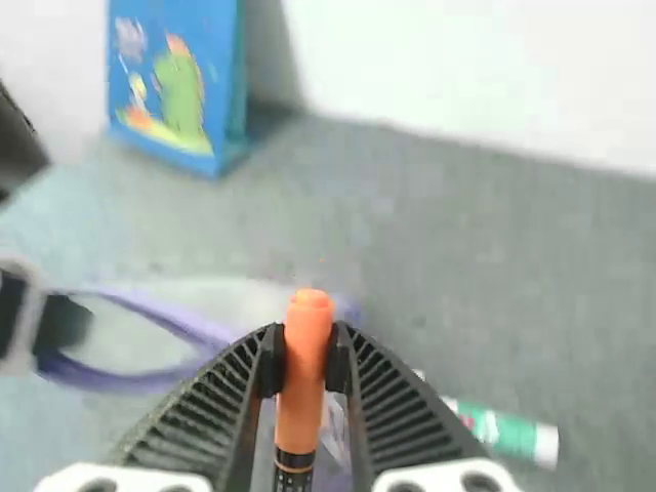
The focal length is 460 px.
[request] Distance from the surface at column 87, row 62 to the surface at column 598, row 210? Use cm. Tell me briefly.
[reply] roughly 81.0 cm
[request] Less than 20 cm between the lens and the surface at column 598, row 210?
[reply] Nope
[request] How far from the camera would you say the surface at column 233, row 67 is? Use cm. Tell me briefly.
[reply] I'd estimate 48.1 cm.
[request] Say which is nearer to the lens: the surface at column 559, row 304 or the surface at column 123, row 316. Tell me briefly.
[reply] Going with the surface at column 559, row 304.
